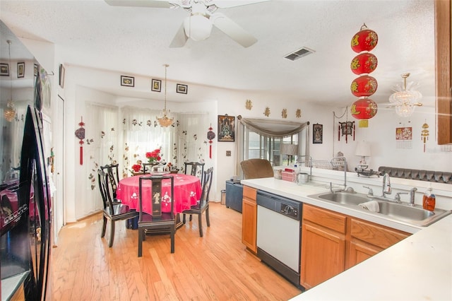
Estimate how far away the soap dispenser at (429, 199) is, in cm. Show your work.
Opposite edges: (429, 186), (429, 211)
Real size ≈ 17.9 cm
Size in pixels = 211 - 186 = 25 px
Focal length ≈ 210 px
Depth = focal length * real size / size in pixels = 210 * 17.9 / 25 = 150.4 cm
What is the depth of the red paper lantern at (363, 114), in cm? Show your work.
Opposite edges: (364, 97), (364, 127)
Real size ≈ 27.2 cm
Size in pixels = 127 - 97 = 30 px
Depth = focal length * real size / size in pixels = 210 * 27.2 / 30 = 190.4 cm
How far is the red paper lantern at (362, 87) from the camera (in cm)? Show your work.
Opposite edges: (350, 86), (377, 86)
Real size ≈ 24.2 cm
Size in pixels = 377 - 350 = 27 px
Depth = focal length * real size / size in pixels = 210 * 24.2 / 27 = 188.2 cm
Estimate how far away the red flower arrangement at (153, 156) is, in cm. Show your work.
Opposite edges: (145, 155), (161, 155)
Real size ≈ 25.7 cm
Size in pixels = 161 - 145 = 16 px
Depth = focal length * real size / size in pixels = 210 * 25.7 / 16 = 337.3 cm
